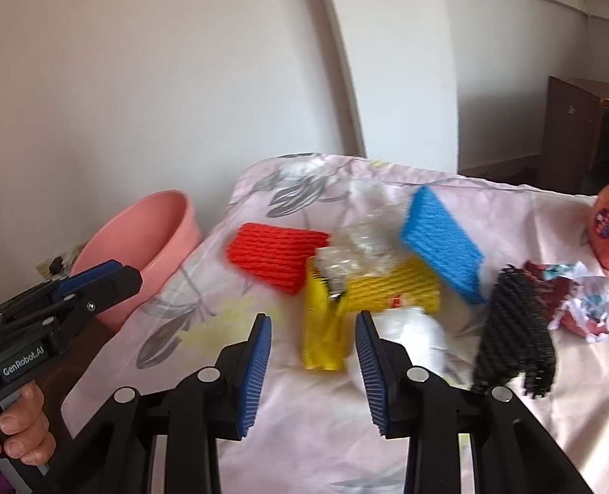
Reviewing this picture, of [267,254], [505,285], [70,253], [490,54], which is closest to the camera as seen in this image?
[505,285]

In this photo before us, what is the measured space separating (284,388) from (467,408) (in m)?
0.150

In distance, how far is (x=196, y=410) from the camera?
64 mm

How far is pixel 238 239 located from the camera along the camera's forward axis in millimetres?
288

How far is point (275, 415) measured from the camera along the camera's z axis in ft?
0.573

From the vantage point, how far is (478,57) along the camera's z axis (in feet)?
2.376

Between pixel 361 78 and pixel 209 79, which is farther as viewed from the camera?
pixel 209 79

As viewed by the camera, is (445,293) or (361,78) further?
(361,78)

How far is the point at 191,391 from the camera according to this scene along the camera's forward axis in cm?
7.0

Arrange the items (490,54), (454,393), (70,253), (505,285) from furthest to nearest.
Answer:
(70,253), (490,54), (505,285), (454,393)

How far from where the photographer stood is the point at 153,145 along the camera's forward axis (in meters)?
0.711

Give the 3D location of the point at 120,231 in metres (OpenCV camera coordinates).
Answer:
(-0.313, -0.026, 0.419)

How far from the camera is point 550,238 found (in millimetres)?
202

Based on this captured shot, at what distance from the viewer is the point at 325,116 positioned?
0.733 meters

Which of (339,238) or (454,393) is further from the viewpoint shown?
(339,238)

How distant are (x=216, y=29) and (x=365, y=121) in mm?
444

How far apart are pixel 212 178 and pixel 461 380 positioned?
808mm

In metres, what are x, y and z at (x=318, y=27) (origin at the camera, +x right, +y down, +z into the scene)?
(0.031, -0.545, 0.565)

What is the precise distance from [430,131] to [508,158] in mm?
692

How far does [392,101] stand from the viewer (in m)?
0.608

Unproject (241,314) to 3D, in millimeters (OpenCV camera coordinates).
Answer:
(-57, 60, 250)

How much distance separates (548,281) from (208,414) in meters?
0.215
